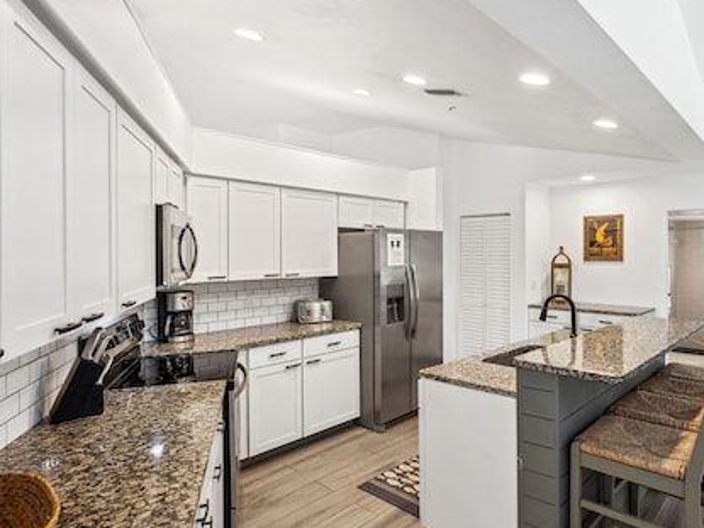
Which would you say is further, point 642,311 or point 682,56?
point 642,311

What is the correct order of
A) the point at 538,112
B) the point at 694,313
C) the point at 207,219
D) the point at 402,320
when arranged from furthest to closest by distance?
the point at 694,313 → the point at 402,320 → the point at 207,219 → the point at 538,112

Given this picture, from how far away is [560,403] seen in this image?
72.2 inches

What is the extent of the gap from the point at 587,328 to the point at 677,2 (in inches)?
128

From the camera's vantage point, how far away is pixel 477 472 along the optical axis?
2.14 meters

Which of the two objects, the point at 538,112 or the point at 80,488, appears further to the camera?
the point at 538,112

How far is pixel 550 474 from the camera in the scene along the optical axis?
72.9 inches

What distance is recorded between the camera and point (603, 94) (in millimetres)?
2000

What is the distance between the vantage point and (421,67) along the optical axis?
2.31m

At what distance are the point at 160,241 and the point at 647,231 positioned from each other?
4.54m

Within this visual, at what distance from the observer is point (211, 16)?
2380mm

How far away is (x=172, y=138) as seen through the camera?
269 centimetres

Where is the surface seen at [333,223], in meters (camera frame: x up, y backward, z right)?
(0.37, -4.19, -0.14)

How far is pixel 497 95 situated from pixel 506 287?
304cm

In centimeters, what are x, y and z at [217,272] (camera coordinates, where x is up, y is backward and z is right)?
(-6, -352, -95)

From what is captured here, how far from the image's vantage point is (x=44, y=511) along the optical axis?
110 centimetres

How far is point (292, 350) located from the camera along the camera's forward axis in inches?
141

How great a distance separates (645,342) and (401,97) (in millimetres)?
2129

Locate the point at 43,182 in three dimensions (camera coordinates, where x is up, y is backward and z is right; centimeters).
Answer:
(21, -125, -76)

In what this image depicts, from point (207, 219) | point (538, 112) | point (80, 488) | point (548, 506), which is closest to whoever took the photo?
point (80, 488)

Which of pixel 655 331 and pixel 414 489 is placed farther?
pixel 414 489

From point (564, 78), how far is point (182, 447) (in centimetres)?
224

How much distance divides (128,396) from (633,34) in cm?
258
